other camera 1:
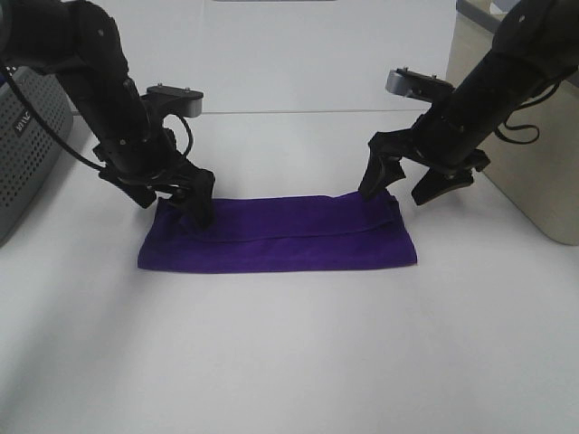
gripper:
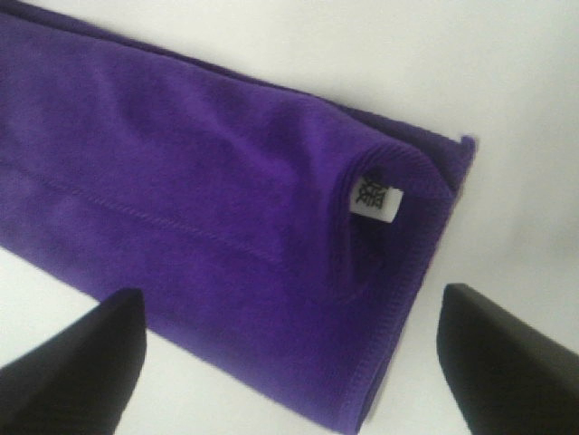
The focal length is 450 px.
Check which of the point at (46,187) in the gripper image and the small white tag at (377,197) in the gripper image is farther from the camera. the point at (46,187) in the gripper image
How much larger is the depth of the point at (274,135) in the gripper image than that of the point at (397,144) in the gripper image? roughly 2.2 cm
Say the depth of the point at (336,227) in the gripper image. roughly 15.7 cm
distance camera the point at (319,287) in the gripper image roughly 17.4 cm
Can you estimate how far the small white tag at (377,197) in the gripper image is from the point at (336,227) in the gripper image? roughly 2.0 cm
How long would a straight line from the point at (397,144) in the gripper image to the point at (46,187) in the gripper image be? roughly 17.6 cm
